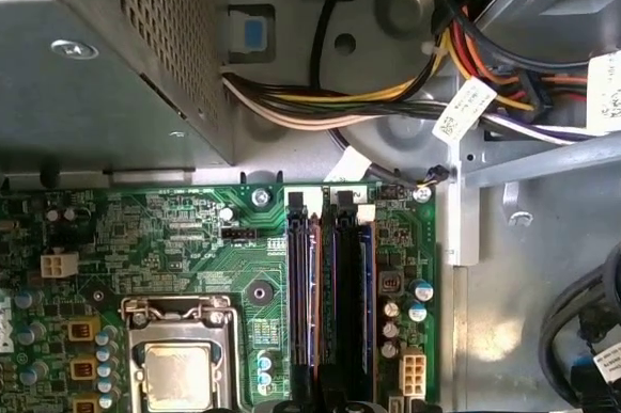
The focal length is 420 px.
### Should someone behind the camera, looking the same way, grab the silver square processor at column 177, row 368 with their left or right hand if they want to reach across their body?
right

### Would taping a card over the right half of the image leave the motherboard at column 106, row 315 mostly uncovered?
yes

